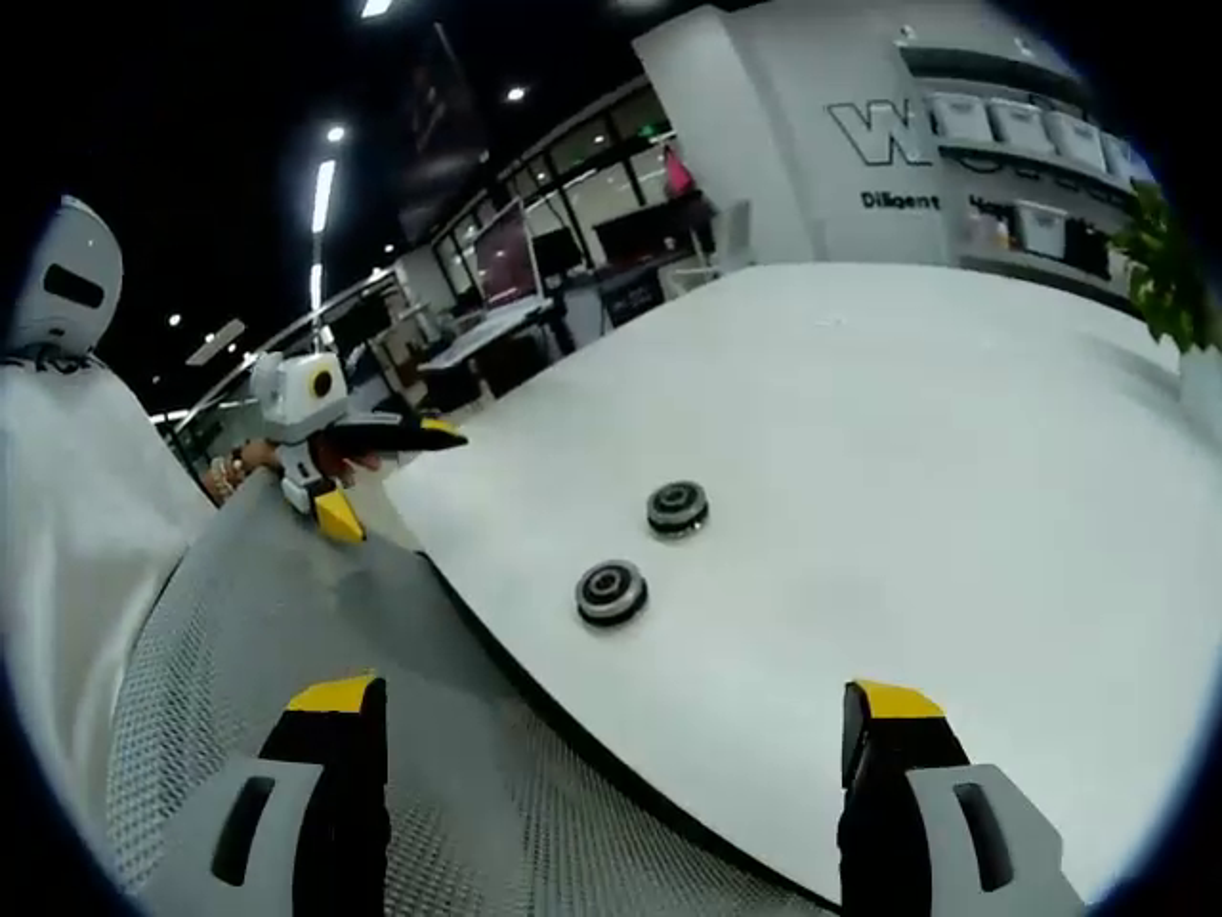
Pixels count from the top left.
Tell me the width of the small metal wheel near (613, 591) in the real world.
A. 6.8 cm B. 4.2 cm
B
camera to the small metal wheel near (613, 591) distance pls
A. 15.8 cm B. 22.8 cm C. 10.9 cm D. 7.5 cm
B
